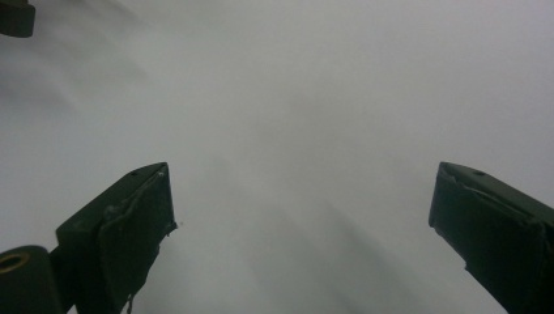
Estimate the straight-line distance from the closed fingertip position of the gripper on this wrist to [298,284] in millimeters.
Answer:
48

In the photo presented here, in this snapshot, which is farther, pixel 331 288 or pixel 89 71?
pixel 89 71

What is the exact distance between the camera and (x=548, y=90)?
0.588ft

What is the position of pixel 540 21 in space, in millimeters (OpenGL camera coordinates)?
(201, 103, -215)

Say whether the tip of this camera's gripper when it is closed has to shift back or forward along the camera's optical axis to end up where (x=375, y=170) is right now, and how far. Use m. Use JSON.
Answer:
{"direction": "forward", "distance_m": 0.038}

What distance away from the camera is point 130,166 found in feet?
0.50

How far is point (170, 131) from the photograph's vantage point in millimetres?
164

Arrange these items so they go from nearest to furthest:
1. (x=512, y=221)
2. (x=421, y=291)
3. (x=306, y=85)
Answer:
(x=512, y=221), (x=421, y=291), (x=306, y=85)

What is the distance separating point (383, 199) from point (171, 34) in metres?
0.19

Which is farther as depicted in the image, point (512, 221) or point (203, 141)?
point (203, 141)

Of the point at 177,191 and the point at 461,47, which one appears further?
the point at 461,47

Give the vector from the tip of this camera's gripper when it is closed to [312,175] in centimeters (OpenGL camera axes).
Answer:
(1.0, -0.1, -3.7)

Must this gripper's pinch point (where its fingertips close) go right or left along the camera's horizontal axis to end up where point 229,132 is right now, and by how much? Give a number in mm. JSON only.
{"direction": "left", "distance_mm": 36}

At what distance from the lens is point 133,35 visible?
0.21 meters

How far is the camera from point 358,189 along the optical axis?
0.14m

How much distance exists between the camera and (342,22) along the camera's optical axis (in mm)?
219

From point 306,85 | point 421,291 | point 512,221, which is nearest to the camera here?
point 512,221

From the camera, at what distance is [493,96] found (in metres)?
0.18

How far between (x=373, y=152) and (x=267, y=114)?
0.212 feet

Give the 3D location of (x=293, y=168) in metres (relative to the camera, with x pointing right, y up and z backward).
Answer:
(0.009, -0.006, -0.151)

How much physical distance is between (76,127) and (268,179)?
11.9 centimetres

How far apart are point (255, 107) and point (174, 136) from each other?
50mm

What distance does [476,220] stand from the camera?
7.3cm

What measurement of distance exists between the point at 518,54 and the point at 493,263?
0.20m

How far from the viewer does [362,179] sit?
14.8 centimetres

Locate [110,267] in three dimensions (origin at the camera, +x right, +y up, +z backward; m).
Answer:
(-0.036, -0.024, -0.061)

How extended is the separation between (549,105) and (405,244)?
136 millimetres
